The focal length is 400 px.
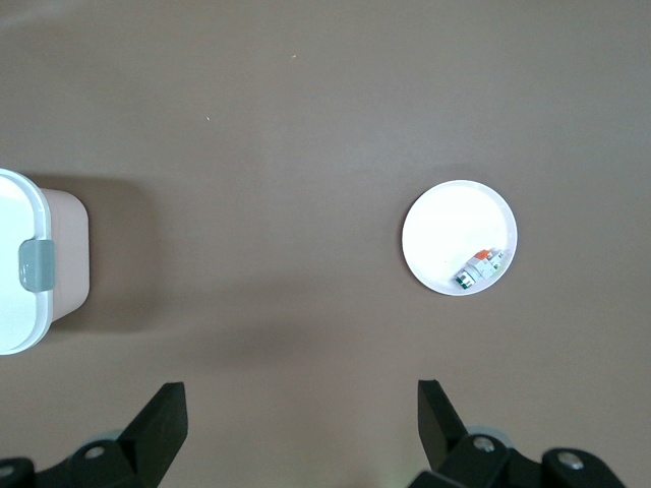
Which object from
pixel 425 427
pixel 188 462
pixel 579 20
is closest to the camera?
pixel 425 427

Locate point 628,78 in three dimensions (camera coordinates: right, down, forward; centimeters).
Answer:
(47.6, -26.5, 62.0)

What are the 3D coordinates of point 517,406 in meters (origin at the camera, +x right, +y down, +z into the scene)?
(0.324, 0.276, 0.670)

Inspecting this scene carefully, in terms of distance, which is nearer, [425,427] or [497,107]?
[425,427]

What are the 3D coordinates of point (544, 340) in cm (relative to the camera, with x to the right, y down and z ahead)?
(36.5, 15.9, 65.9)

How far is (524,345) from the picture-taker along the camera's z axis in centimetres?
65.9

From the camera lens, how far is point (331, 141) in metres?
0.628

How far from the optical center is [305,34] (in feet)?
2.010

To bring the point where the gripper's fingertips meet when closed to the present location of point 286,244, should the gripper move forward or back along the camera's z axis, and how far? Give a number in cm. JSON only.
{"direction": "forward", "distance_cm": 47.9}

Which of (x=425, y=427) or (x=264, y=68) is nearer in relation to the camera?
(x=425, y=427)

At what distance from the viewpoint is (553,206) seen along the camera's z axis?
0.638 m

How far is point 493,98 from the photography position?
2.042 ft

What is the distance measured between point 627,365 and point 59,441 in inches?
38.60

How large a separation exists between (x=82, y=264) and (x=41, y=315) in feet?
0.408

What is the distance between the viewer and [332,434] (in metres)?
0.673

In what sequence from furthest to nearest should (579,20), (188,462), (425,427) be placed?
(188,462), (579,20), (425,427)

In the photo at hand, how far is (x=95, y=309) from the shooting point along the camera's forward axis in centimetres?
65.1

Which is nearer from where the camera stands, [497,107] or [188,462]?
[497,107]

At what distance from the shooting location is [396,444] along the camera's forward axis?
675 millimetres

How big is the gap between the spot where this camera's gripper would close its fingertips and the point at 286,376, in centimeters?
52.8

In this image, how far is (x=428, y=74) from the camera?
619 millimetres

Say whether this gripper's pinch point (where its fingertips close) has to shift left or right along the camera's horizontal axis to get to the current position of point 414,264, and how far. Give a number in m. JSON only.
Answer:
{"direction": "right", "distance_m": 0.150}

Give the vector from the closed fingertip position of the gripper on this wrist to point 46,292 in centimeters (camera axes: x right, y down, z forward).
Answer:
(-34.8, 0.0, 33.3)

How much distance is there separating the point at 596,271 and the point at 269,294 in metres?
0.545

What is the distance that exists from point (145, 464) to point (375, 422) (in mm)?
618

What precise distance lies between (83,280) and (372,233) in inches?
18.19

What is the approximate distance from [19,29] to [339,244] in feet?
1.971
